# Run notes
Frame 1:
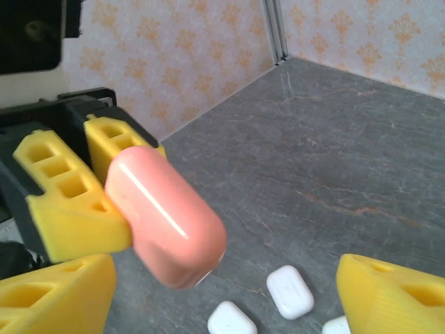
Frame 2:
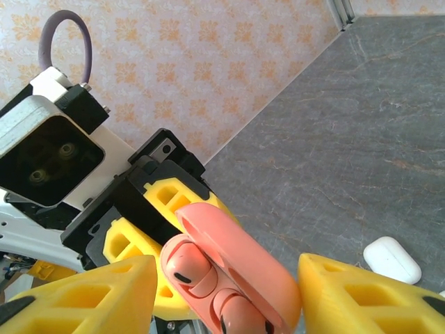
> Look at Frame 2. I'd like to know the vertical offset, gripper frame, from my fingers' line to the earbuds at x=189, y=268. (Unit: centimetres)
0.9 cm down
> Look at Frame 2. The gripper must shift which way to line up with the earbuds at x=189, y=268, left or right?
left
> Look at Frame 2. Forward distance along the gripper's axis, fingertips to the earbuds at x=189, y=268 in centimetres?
0.8 cm
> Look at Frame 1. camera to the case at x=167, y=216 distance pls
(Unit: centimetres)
9.9 cm
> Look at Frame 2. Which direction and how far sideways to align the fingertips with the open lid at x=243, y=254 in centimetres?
0.6 cm right
